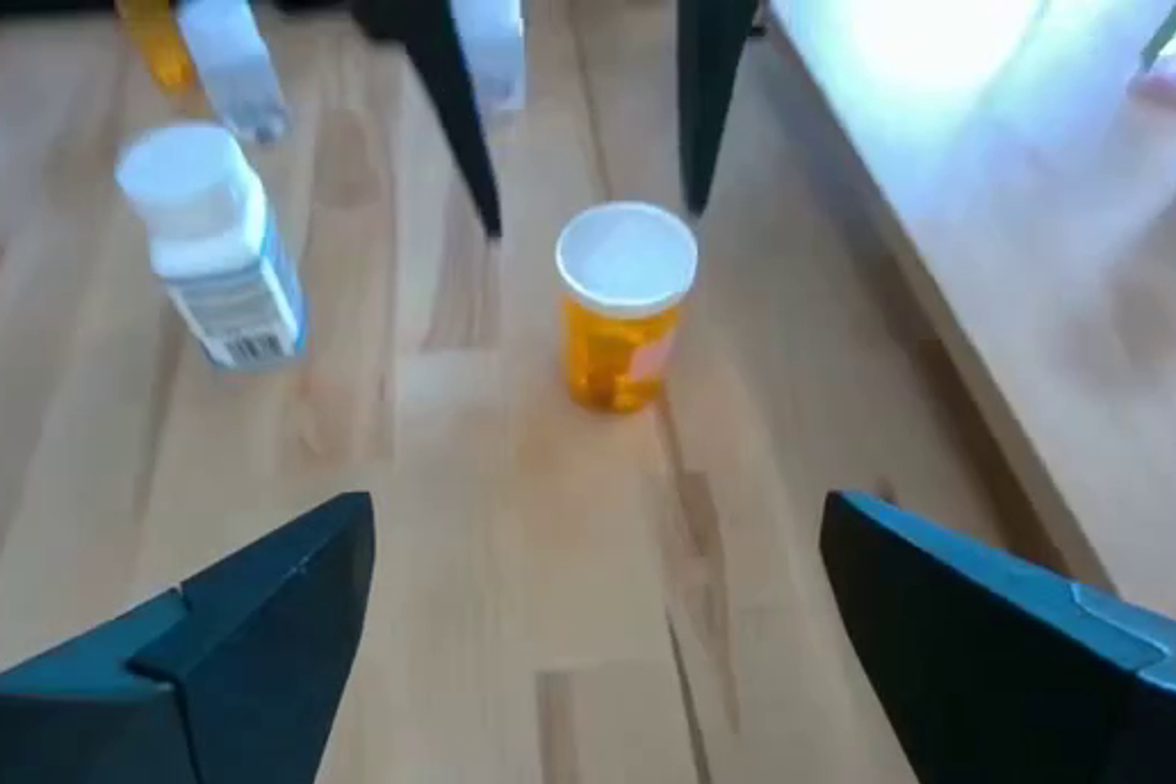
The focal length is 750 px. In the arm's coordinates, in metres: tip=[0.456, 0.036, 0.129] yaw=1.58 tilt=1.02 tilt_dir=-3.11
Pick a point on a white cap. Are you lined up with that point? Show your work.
White cap: pixel (183, 172)
Spot straight below the gripper: (610, 754)
Gap right in the picture ~ -0.130 m
Gap up in the picture ~ 0.152 m
Picture right, in the arm's axes = (cos(yaw), sin(yaw)) = (cos(1.58), sin(1.58)) = (-0.009, 1.000)
Picture up, in the arm's axes = (-sin(yaw), cos(yaw)) = (-1.000, -0.009)
Move = gap right * picture right + gap up * picture up = -0.130 * (-0.009, 1.000) + 0.152 * (-1.000, -0.009) = (-0.151, -0.131) m
Target = tip + move = (0.456, 0.036) + (-0.151, -0.131) = (0.305, -0.095) m
Distance to move = sqrt((-0.151)**2 + (-0.131)**2) = 0.200 m
Lined up (within 0.02 m)? 0.200 >= 0.02, so no
